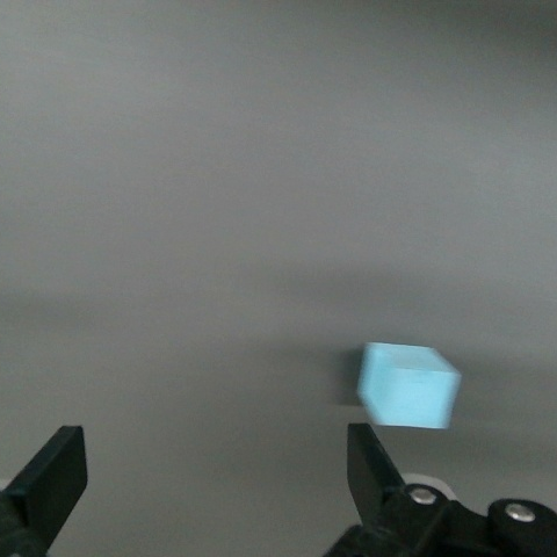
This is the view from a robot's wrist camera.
[request] How far ahead of the fingertips is the blue block at (x=409, y=385), measured along the gripper's pointing direction?
[reply] Roughly 9.4 in ahead of the tips.
[request] I'm aiming for the blue block at (x=409, y=385): left or right from here?
[reply] Right for the blue block at (x=409, y=385).
